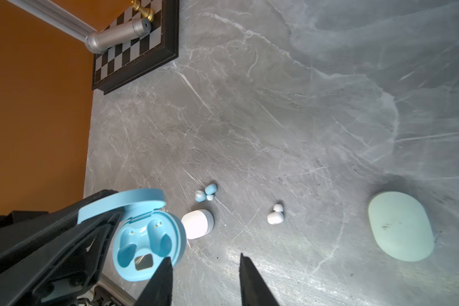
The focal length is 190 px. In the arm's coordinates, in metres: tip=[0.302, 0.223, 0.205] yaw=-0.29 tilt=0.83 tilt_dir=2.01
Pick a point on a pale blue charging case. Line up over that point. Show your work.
Pale blue charging case: pixel (150, 238)
Spot straight below the gripper: (290, 217)
Offset right in the image: about -0.054 m
Offset up in the image: about 0.004 m
Image right, in the arm's axes = (cos(yaw), sin(yaw)) = (cos(-0.29), sin(-0.29)) = (0.958, -0.286)
Image up, in the arm's axes = (-sin(yaw), cos(yaw)) = (0.286, 0.958)
Move = offset right * image right + offset up * image up = -0.054 * (0.958, -0.286) + 0.004 * (0.286, 0.958) = (-0.051, 0.019) m
Goal = tip + move = (0.302, 0.223) + (-0.051, 0.019) = (0.251, 0.242) m
Distance to move = sqrt((-0.051)^2 + 0.019^2) = 0.054 m
Lined up before the move (within 0.02 m)? 0.054 >= 0.02, so no
